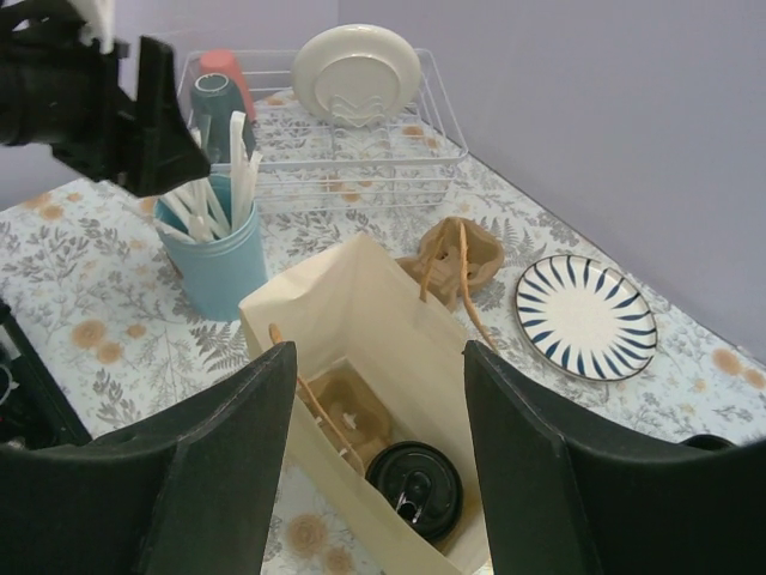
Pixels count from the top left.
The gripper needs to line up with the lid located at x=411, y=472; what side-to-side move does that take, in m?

0.026 m to the right

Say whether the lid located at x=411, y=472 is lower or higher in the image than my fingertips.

lower

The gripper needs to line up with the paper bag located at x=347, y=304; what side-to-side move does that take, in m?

0.032 m to the left

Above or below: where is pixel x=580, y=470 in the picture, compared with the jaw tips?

below

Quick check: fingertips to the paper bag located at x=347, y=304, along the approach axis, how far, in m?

0.183 m

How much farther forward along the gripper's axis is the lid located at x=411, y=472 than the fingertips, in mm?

65 mm

